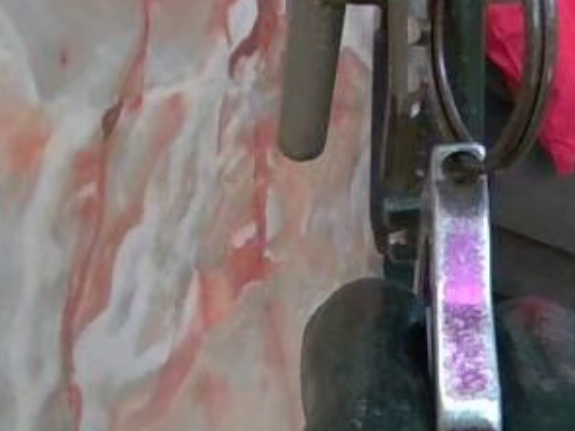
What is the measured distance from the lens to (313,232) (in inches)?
19.51

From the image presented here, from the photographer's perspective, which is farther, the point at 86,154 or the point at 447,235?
the point at 86,154

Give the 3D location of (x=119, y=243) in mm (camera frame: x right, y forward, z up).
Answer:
(-65, 315, -11)

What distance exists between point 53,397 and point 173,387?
87 millimetres

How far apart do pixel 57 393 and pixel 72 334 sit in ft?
0.07

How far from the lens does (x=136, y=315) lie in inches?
13.23

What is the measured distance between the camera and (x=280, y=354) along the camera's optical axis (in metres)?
0.49

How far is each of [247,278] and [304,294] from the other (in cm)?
8.6

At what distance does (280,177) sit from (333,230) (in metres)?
0.10

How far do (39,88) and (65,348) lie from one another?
0.10 m

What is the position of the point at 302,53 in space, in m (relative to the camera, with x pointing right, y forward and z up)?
(0.002, 0.120, 0.024)

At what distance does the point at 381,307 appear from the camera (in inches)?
3.29

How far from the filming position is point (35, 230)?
0.27m

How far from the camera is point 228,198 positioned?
0.39 metres

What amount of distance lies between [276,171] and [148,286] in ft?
0.39

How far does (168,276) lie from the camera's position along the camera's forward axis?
35.2 centimetres

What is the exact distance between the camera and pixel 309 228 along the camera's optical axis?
0.49 metres

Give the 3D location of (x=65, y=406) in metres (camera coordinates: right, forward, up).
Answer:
(-0.085, 0.304, -0.073)

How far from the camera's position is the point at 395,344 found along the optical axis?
7.8 cm
